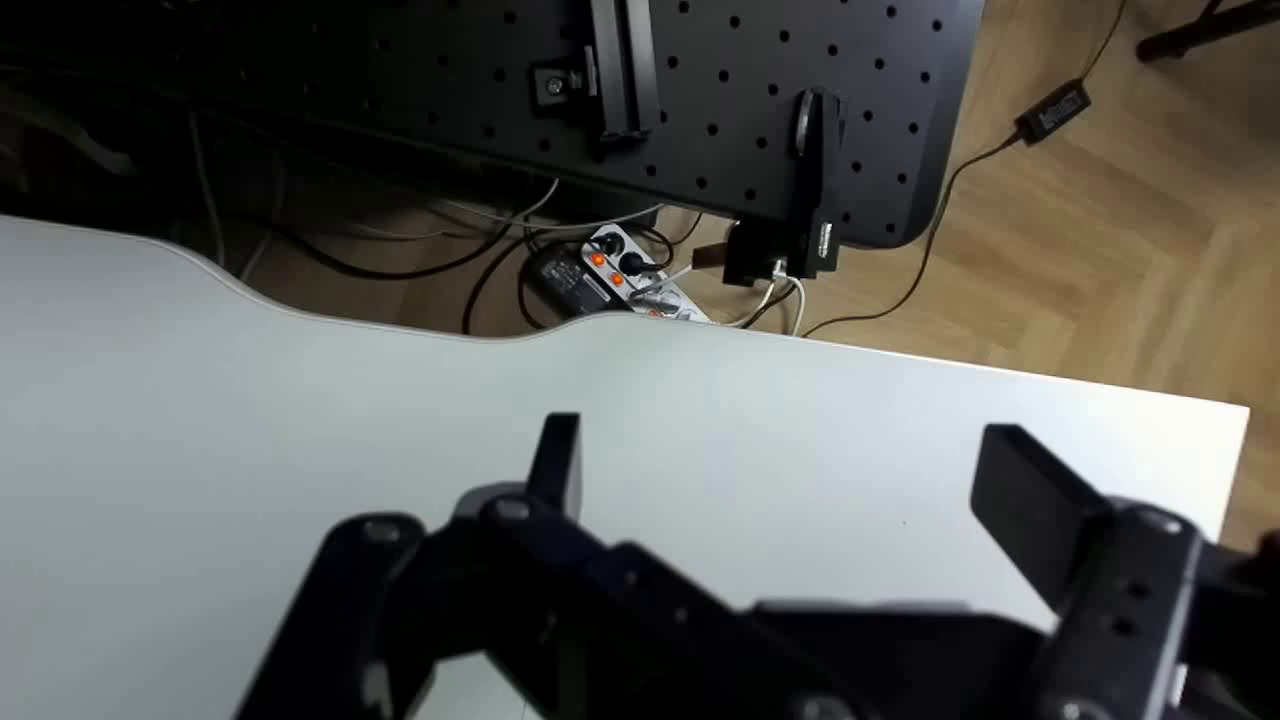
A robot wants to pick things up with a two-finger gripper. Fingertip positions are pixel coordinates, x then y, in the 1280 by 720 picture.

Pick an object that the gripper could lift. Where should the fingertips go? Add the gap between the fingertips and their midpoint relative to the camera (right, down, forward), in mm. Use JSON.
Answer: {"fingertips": [[776, 195], [850, 170]], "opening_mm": 50, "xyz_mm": [102, -108, 439]}

